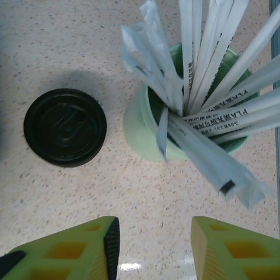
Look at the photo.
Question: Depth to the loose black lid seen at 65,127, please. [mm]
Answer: 273 mm

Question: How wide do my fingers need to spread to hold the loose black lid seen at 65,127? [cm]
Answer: 9.0 cm

